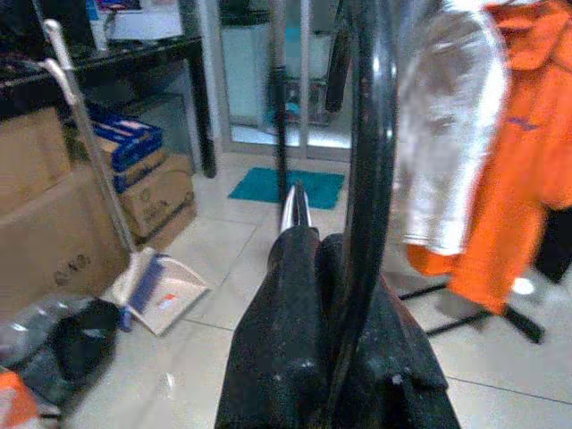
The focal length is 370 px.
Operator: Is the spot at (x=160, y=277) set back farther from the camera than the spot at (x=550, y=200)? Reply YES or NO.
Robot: YES
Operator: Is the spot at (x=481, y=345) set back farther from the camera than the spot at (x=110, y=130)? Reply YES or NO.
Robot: NO
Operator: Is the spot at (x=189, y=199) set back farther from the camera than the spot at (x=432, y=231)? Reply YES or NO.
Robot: YES
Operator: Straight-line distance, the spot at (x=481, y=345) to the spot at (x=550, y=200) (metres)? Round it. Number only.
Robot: 0.47
